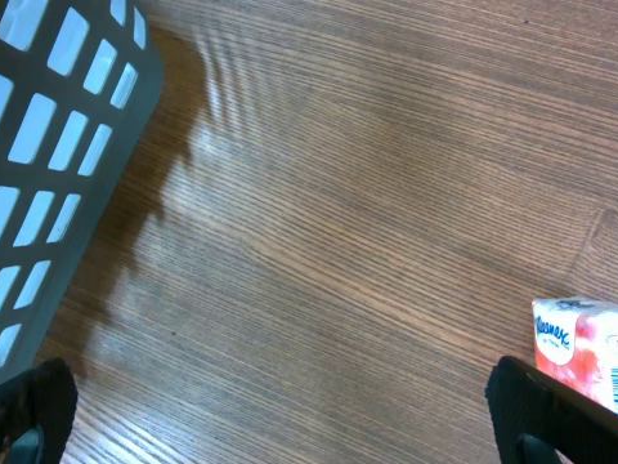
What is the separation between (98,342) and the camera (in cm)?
24.7

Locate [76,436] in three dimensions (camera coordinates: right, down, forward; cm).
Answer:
(-14.3, 12.6, 24.6)

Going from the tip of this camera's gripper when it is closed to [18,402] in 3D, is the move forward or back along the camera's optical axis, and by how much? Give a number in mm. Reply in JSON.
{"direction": "back", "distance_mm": 22}

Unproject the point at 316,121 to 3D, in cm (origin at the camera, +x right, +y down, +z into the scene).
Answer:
(0.4, -6.2, 23.8)

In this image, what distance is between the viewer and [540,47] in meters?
0.23

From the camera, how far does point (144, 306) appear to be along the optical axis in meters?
0.24

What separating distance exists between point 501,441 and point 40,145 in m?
0.18

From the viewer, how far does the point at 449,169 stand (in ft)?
0.75

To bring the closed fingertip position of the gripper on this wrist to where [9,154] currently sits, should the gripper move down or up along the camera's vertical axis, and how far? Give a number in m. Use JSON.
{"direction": "up", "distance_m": 0.062}

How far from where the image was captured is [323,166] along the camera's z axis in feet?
0.78

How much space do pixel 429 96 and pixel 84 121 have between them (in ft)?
0.57

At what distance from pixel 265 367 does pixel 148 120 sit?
162 mm

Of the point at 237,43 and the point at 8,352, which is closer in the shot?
the point at 8,352

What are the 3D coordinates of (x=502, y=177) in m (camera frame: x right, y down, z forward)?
(0.102, -0.029, 0.226)

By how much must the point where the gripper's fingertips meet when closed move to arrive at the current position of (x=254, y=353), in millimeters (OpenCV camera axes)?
(-25, 35, 142)

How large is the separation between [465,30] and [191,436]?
276mm

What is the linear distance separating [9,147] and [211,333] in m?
0.14

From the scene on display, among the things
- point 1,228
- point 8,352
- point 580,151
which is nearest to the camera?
point 1,228

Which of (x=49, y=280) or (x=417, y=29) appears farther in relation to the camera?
(x=417, y=29)

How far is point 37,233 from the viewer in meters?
0.18

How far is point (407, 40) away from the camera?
234 millimetres

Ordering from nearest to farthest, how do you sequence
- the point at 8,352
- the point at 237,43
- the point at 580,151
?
the point at 8,352 < the point at 580,151 < the point at 237,43

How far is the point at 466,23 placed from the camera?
23.1 centimetres

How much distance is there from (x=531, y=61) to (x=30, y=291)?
0.926ft

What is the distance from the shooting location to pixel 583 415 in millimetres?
69

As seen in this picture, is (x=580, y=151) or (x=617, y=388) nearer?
(x=617, y=388)

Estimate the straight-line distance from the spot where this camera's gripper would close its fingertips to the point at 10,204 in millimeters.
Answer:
131
